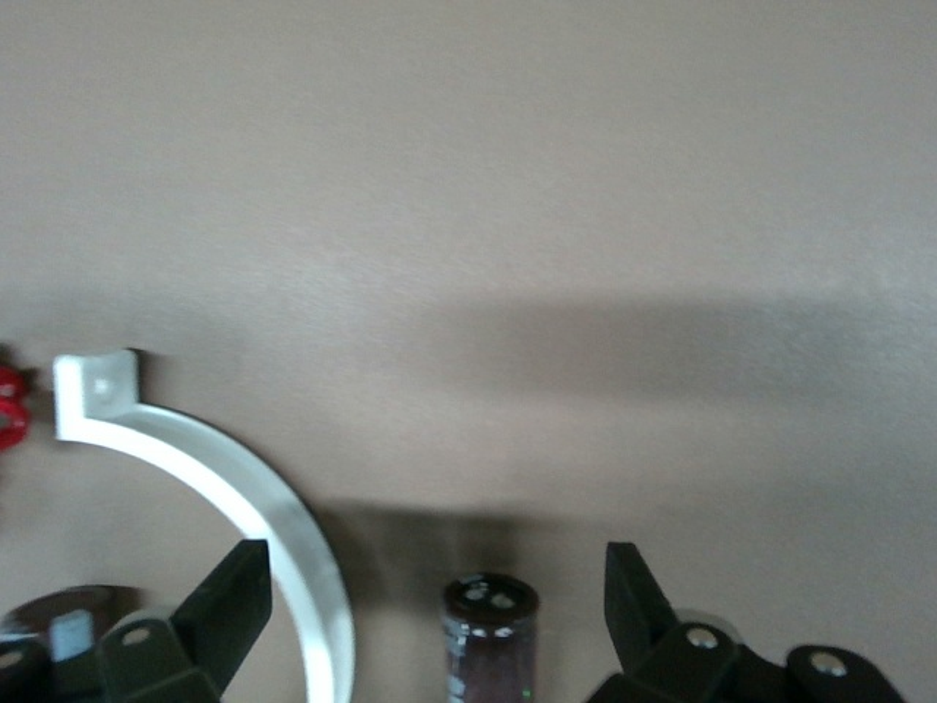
[INFO] the capacitor at (489, 608) offset left or right of the jaws: 1.5cm to the right
[INFO] Camera frame vertical offset sign from the tool axis for the capacitor at (489, 608): Down
